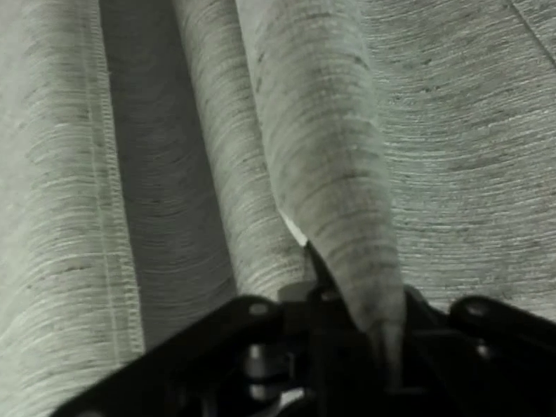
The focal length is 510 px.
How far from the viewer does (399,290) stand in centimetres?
12.9

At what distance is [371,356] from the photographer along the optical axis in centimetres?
10.0

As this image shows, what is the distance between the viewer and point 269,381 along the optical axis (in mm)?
125

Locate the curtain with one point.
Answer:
[323,129]

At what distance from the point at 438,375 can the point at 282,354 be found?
0.132 ft

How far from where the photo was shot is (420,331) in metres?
0.11

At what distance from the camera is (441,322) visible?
12.2cm

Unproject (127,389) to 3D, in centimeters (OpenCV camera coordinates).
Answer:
(-2.8, 3.3, 9.2)

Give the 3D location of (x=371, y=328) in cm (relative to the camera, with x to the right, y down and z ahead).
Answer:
(2.1, 2.8, 12.1)

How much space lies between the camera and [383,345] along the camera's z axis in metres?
0.12

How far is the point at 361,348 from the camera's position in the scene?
3.98 inches

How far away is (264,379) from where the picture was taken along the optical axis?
0.12 meters

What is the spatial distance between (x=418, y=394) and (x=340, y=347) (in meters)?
0.02
